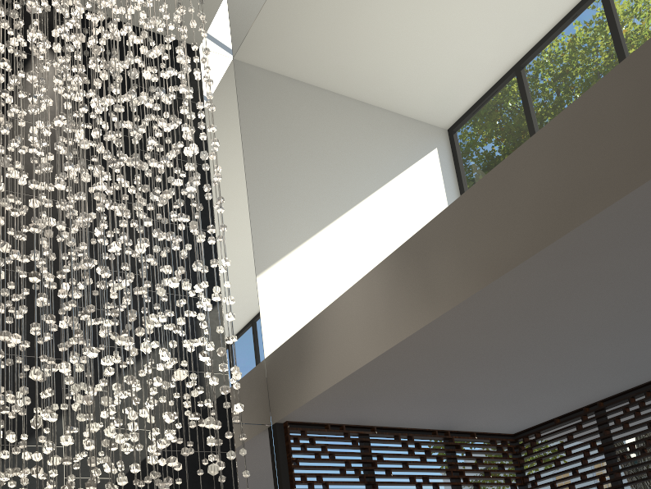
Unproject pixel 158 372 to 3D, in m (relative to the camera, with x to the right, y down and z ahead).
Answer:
(-1.09, 0.81, 4.53)

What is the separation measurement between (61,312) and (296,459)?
2046mm

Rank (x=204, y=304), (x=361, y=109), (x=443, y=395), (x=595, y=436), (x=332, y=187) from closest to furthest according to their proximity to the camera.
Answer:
(x=204, y=304), (x=443, y=395), (x=595, y=436), (x=332, y=187), (x=361, y=109)

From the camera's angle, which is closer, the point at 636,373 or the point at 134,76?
the point at 134,76

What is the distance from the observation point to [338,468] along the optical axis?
475 centimetres

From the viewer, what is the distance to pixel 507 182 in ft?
10.9

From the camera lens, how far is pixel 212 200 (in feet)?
18.0

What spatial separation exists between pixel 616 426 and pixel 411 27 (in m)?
3.53

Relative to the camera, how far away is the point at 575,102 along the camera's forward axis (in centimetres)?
311

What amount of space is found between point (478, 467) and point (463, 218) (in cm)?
272

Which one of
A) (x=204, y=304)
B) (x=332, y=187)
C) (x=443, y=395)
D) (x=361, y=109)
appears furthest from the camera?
(x=361, y=109)

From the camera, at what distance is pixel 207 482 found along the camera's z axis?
4.31 meters

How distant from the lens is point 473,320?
362 cm

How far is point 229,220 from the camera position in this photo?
549 cm

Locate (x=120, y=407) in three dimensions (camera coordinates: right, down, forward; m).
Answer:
(-1.28, 0.98, 4.27)

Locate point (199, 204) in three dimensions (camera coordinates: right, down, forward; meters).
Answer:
(-0.64, -0.19, 3.74)

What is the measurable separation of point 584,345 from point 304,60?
3531 millimetres

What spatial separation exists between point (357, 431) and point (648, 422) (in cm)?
200

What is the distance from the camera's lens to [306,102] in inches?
259

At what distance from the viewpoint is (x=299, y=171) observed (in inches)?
242

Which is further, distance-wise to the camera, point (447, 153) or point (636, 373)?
point (447, 153)

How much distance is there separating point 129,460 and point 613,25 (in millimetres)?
4813

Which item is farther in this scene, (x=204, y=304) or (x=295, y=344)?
(x=295, y=344)
